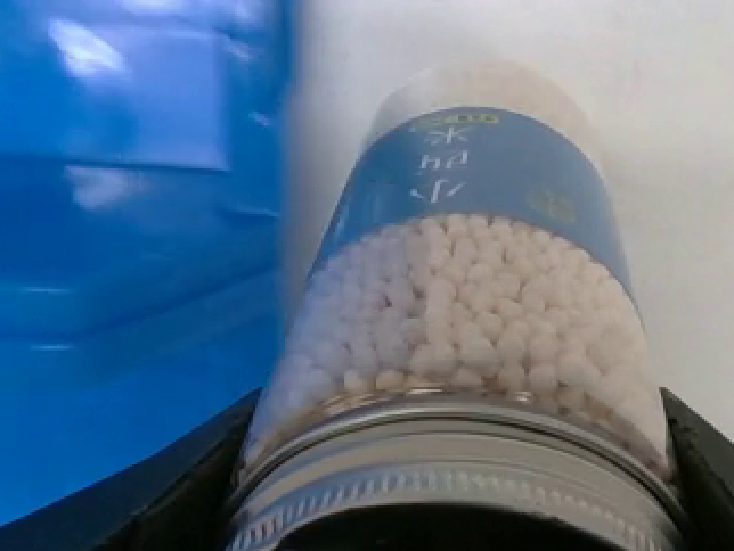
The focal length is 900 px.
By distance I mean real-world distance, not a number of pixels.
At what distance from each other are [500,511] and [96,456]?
10.44 inches

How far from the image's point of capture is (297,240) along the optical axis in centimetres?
29.9

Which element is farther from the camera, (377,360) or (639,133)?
(639,133)

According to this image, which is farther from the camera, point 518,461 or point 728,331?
point 728,331

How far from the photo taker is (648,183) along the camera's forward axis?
0.291 metres

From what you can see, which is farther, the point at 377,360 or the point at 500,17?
the point at 500,17

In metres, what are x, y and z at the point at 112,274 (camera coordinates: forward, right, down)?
(0.198, -0.053, 0.000)

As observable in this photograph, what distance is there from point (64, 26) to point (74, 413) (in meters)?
0.126

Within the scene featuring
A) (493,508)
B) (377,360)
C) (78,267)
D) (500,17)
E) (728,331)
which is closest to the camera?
(493,508)

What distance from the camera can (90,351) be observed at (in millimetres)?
195

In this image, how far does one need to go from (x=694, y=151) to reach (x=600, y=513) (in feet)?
0.758

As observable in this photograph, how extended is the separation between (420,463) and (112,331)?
125 mm

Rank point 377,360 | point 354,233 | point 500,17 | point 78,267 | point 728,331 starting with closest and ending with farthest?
point 377,360, point 354,233, point 78,267, point 500,17, point 728,331

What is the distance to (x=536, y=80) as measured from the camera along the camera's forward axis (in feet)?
0.924

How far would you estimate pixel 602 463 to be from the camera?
9.0cm

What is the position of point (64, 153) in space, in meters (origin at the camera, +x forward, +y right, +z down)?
(0.290, -0.091, -0.037)

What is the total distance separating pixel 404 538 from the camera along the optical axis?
0.269 ft

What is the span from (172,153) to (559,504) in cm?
22.8

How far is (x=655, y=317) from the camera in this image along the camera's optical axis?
1.001 ft

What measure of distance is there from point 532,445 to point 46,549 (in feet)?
0.152

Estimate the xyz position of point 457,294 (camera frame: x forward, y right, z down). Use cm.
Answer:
(11.2, 1.1, 0.2)

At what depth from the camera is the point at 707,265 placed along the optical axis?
29.9 cm

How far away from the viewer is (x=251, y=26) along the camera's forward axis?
278mm
